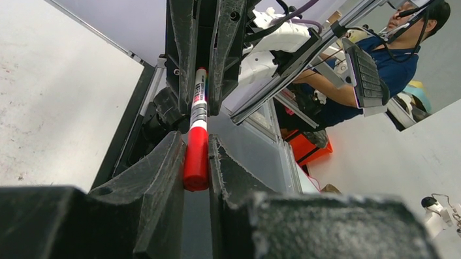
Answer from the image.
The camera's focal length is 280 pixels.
### In this picture, how far from the camera is the marker in cm? No need to be exact. Answer in a sentence.
The camera is separated from the marker by 12 centimetres.

